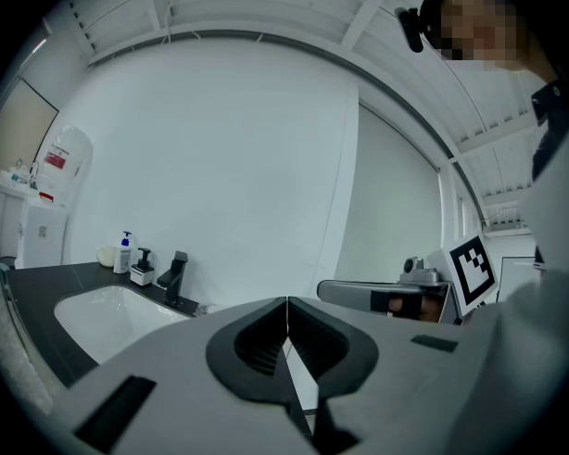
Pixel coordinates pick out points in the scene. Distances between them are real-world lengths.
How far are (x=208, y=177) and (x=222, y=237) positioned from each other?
0.860ft

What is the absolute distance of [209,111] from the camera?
1.829 ft

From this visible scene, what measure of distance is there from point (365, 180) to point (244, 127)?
0.906 meters

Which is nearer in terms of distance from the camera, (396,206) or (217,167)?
(217,167)

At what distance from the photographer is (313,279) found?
572 millimetres

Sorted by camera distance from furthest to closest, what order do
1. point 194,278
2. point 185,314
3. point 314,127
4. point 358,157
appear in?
point 358,157
point 314,127
point 194,278
point 185,314

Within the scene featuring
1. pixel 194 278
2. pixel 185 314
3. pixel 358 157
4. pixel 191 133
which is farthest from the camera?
pixel 358 157

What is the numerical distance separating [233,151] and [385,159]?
127.5 centimetres

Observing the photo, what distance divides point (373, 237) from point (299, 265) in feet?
2.253

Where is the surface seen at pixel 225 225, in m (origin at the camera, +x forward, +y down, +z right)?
(0.524, -0.007, -0.230)

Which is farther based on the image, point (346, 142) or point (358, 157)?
point (358, 157)

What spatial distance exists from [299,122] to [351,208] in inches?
24.60

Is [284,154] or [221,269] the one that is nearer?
[221,269]

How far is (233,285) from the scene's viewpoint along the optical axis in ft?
1.657

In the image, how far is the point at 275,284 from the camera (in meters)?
0.538

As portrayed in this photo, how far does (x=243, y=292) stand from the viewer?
510 mm

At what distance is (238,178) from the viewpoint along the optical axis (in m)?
0.553

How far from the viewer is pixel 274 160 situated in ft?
1.947

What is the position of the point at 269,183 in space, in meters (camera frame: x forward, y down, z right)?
(0.576, -0.185, -0.065)

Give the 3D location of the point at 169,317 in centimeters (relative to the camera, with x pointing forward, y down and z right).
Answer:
(34.8, 30.6, -39.5)

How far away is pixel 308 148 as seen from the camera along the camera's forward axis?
63.7 centimetres

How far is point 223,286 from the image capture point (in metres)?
0.497

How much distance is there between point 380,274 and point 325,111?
120.3cm
